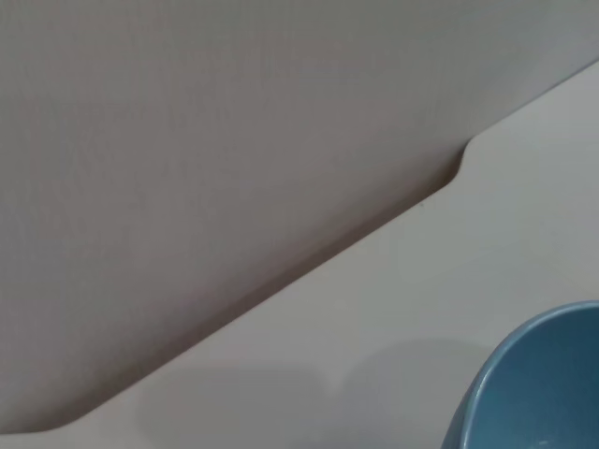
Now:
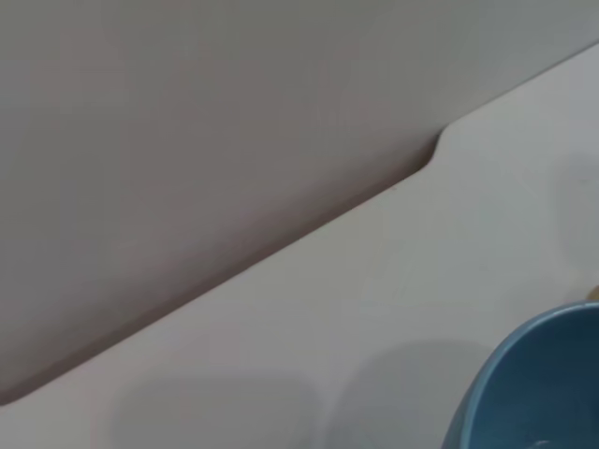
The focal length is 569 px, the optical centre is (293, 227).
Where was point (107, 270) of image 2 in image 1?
[151, 296]
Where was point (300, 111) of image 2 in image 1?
[332, 139]
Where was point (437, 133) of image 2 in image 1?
[462, 146]
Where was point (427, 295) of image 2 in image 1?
[457, 312]
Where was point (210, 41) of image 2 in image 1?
[249, 85]
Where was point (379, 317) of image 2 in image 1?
[412, 335]
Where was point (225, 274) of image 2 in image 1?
[259, 292]
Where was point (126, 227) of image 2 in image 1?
[170, 257]
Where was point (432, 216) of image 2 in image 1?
[460, 232]
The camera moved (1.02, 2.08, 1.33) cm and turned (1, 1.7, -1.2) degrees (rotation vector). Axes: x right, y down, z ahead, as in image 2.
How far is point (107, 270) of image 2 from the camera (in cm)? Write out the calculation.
In image 1: (151, 296)
Lens distortion: small
With the camera's turn undone = (151, 296) rotated by (-1, -1.7, 1.2) degrees = (131, 303)
Parallax in y = 303 - 270 = 33 px
Pixels from centre = 303 - 227 = 76 px
Depth = (focal length * move down - pixels from centre * move ahead) / parallax = (569 * 2.08 - 76 * 1.33) / 33 = (1183.52 - 101.08) / 33 = 1082.44 / 33 = 32.8 cm
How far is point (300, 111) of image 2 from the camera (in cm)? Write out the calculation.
In image 1: (332, 139)
Lens distortion: small
With the camera's turn undone = (332, 139) rotated by (-1, -1.7, 1.2) degrees = (317, 150)
Parallax in y = 150 - 111 = 39 px
Pixels from centre = 150 - 227 = -77 px
Depth = (focal length * move down - pixels from centre * move ahead) / parallax = (569 * 2.08 - (-77) * 1.33) / 39 = (1183.52 - (-102.41)) / 39 = 1285.93 / 39 = 33.0 cm
